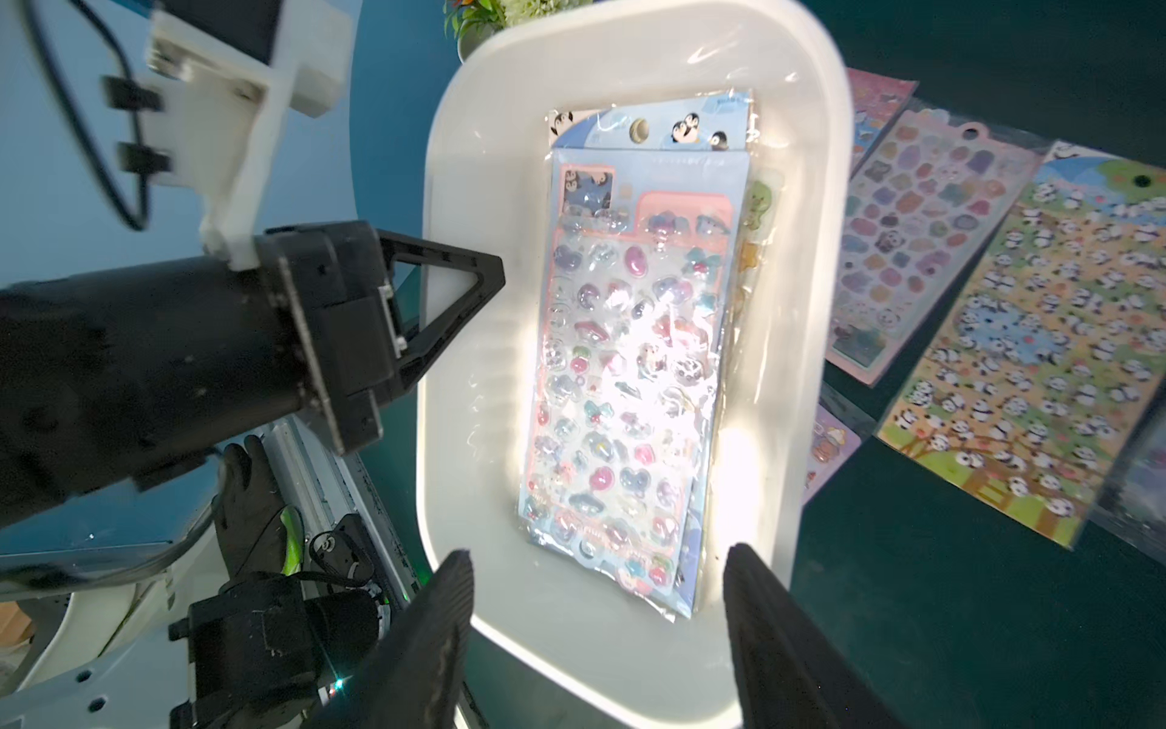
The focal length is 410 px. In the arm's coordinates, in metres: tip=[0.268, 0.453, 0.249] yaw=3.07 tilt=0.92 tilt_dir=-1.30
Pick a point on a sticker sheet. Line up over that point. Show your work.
Sticker sheet: pixel (1030, 388)
Where the gripper would land: (688, 555)
Gap right in the image ≈ 0.190 m
Gap up in the image ≈ 0.084 m
Image right, in the arm's axes = (cos(yaw), sin(yaw)) = (cos(3.07), sin(3.07)) = (-0.997, 0.072)
Image up, in the arm's axes = (-sin(yaw), cos(yaw)) = (-0.072, -0.997)
Move = gap right * image right + gap up * image up = 0.190 * (-0.997, 0.072) + 0.084 * (-0.072, -0.997) = (-0.195, -0.070) m
Goal = tip + move = (0.268, 0.453) + (-0.195, -0.070) = (0.073, 0.383) m
Length of the move = sqrt((-0.195)^2 + (-0.070)^2) = 0.207 m
Already lined up (within 0.02 m)? 0.207 >= 0.02, so no
